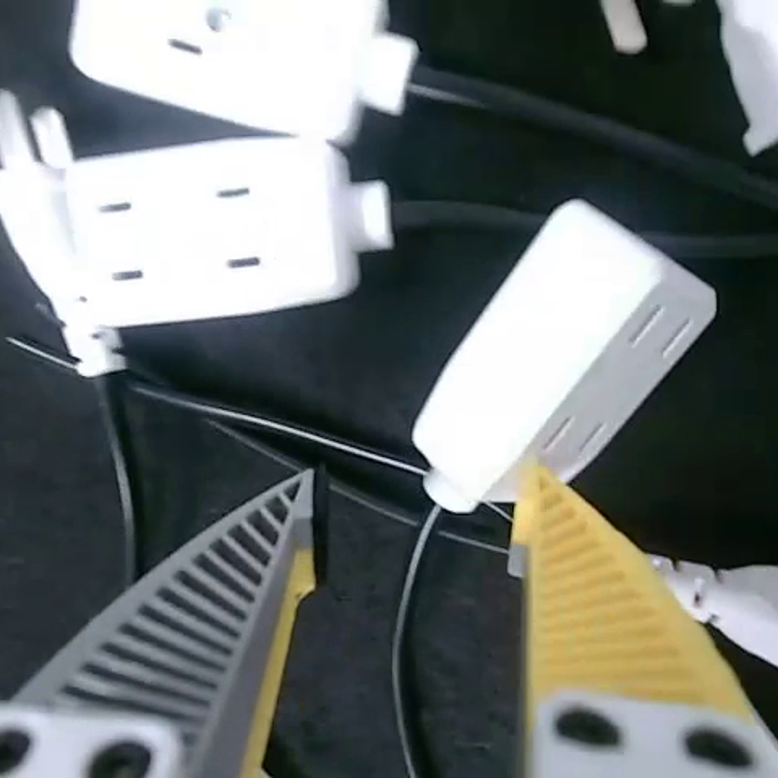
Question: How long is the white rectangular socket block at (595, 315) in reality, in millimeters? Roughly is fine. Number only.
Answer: 50

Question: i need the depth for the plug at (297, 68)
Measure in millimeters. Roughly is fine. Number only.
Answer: 124

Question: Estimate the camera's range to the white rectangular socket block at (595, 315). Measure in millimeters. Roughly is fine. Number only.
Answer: 109

